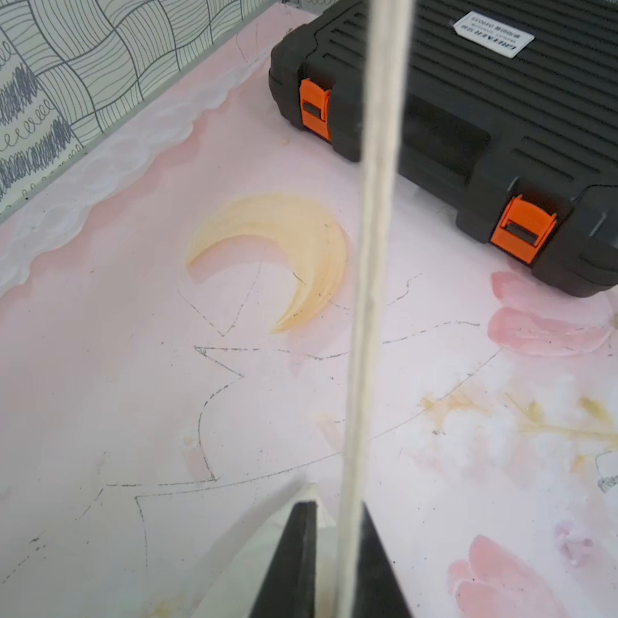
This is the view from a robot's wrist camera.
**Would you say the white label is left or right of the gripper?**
right

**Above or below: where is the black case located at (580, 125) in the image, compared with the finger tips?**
above

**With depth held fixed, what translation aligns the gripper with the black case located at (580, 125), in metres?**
0.198 m to the right and 0.071 m up

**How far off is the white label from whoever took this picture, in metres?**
0.361 m

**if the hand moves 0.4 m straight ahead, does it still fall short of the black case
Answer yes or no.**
no

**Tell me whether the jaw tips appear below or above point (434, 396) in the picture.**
below

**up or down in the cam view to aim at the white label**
up

